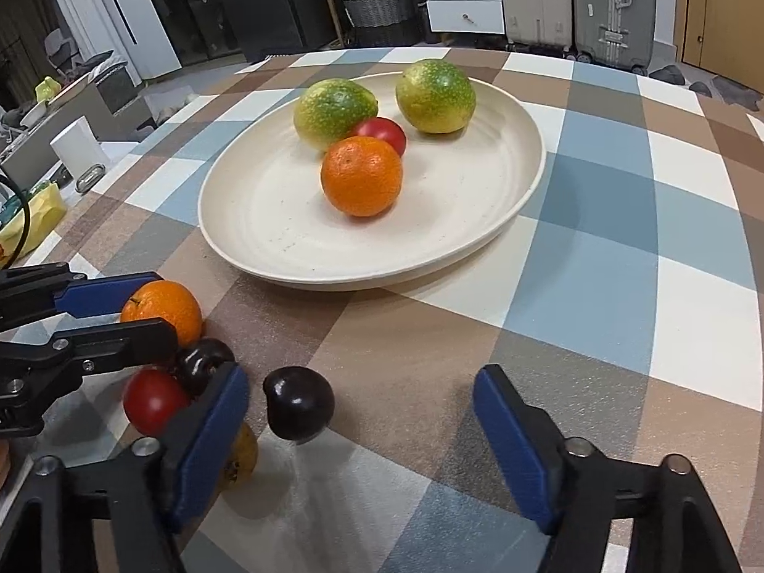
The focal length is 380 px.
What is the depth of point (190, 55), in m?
2.47
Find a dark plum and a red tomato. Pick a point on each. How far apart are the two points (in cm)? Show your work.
Dark plum: at (298, 403), depth ≈ 12.9 cm
Red tomato: at (155, 400), depth ≈ 12.3 cm
Offset across the image ≈ 5.6 cm
Depth offset = 12.9 - 12.3 = 0.6 cm
Straight-line distance = √(offset across the image² + depth offset²) = √(5.6² + 0.6²) = 5.6 cm
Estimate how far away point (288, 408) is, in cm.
12.8
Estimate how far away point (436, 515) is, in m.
0.11
